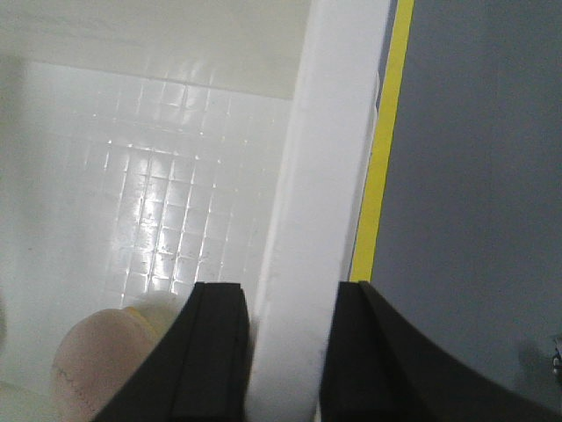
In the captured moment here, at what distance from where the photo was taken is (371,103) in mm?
98

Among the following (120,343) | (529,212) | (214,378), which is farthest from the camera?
(529,212)

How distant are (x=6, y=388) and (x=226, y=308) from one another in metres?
0.35

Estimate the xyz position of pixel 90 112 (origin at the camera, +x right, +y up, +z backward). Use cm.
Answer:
(-14.5, 6.4, -33.5)

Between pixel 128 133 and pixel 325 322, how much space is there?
0.29 meters

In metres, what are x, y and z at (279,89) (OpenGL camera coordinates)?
(-0.001, 0.077, -0.310)

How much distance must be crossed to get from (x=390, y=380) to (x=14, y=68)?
1.313ft

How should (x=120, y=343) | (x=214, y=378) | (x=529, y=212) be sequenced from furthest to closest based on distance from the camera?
(x=529, y=212)
(x=120, y=343)
(x=214, y=378)

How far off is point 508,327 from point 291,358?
1263 millimetres

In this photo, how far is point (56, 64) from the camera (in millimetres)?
355

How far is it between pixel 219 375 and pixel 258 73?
9.23 inches

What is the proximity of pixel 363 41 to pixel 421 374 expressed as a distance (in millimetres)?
68

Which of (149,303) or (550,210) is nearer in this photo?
(149,303)

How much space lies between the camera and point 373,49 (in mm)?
97

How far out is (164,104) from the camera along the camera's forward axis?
0.33 metres

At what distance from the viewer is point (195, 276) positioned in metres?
0.33

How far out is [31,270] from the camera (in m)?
0.35

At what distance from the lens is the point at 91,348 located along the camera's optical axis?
287 millimetres

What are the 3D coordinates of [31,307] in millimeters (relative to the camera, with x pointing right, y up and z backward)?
(-202, -90, -355)

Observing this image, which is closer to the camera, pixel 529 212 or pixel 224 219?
pixel 224 219

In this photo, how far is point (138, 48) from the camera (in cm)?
29.3

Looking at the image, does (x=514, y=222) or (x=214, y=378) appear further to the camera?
(x=514, y=222)

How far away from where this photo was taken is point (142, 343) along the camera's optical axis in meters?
0.31
